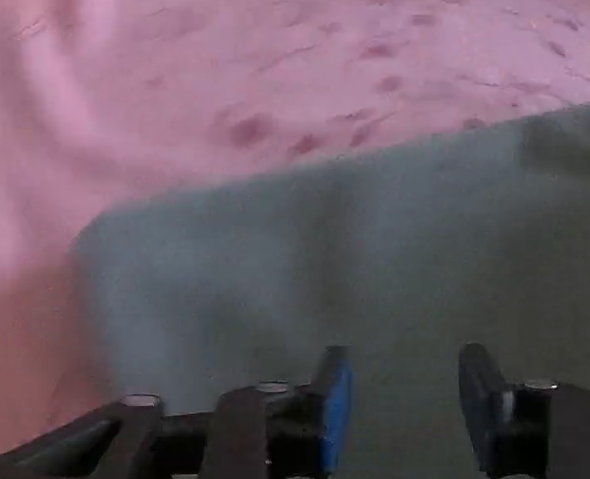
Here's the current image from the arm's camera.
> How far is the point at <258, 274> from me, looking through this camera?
23.9 centimeters.
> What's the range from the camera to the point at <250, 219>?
25.0 centimeters.
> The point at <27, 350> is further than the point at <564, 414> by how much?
15.8 centimeters.
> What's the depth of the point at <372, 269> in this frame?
24.3 centimeters.
